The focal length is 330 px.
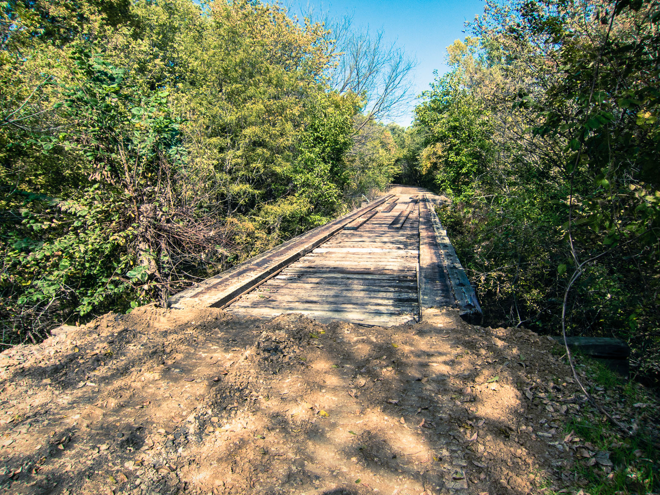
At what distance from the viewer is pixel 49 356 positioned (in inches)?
100

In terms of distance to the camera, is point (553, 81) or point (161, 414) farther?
point (553, 81)

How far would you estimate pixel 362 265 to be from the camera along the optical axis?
5305 millimetres

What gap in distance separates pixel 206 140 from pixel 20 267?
838 cm

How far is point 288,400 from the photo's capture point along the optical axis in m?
2.16

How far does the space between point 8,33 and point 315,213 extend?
1311cm

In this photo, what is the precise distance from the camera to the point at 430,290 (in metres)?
3.87

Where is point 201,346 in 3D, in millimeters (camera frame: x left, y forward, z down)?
(1093, 2816, 847)

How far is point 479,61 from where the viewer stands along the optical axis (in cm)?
3331

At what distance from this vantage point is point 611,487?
153 centimetres

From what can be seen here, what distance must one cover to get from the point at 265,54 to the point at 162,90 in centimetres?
1517

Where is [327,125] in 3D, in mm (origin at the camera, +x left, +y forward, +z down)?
(135, 16562, -6118)

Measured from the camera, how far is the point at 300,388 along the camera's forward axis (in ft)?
7.51

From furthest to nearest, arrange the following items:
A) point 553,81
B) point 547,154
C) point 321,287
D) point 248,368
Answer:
point 553,81
point 547,154
point 321,287
point 248,368

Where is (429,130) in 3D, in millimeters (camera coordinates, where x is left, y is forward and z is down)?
(-5111, 17000, -6024)

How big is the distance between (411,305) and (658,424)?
6.55 ft

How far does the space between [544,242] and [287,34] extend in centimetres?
2040

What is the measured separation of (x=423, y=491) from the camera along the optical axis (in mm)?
1542

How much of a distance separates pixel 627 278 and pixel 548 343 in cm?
191

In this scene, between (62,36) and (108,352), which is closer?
(108,352)

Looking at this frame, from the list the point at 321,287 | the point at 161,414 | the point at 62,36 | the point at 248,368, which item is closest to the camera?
the point at 161,414

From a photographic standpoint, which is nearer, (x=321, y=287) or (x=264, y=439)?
(x=264, y=439)

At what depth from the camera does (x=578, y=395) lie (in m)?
2.20
